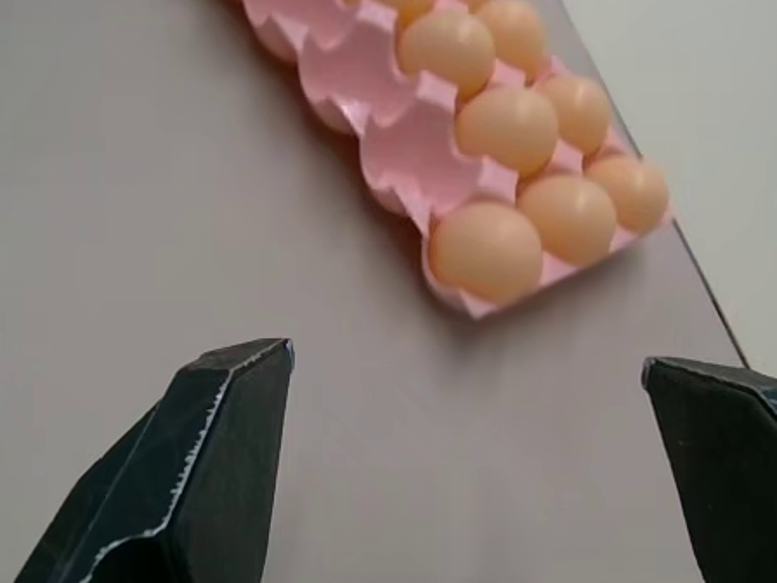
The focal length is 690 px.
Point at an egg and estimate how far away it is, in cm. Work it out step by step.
Pixel: (486, 248)
Opposite edges: (435, 230), (540, 269)
Span in pixels = √((540 - 435)² + (269 - 230)²) = 112 px
True span ≈ 4.0 cm
Depth = focal length · true span / span in pixels = 690 · 4.0 / 112 = 24.6 cm
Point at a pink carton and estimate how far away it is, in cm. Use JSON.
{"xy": [339, 42], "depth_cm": 28.0}
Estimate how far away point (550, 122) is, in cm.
27.8
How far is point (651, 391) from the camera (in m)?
0.10
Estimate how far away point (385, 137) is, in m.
0.26
